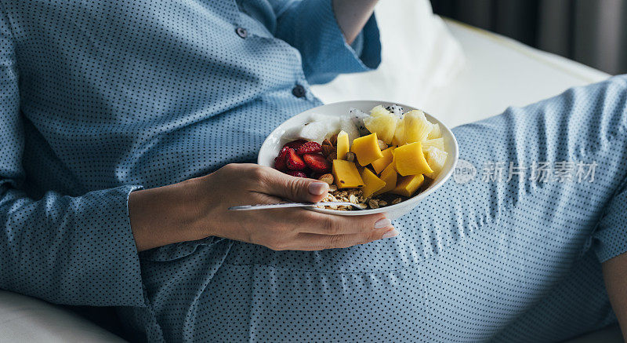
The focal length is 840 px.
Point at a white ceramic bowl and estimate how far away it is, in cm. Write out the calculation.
Location: (365, 107)
Edges: (273, 132), (451, 173)
Span in the image = sqrt((451 - 273)**2 + (173 - 132)**2) = 183 px
Physical span ~ 15.6 cm
Distance = focal length * physical span / span in the image = 840 * 15.6 / 183 = 71.6 cm
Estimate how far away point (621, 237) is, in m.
0.729
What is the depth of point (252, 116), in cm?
80.3
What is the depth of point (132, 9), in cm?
74.7
